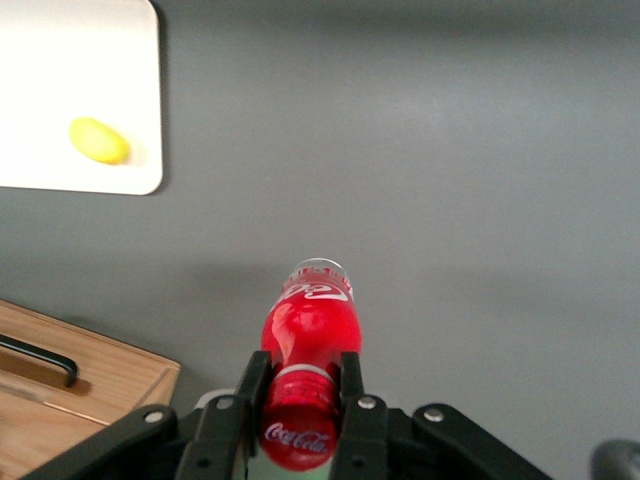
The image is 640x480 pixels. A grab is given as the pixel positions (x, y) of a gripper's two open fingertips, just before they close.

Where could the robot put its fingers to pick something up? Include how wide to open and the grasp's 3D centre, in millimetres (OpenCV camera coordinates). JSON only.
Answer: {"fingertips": [[91, 162], [112, 119]], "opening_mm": 68, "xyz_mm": [-309, -138, 530]}

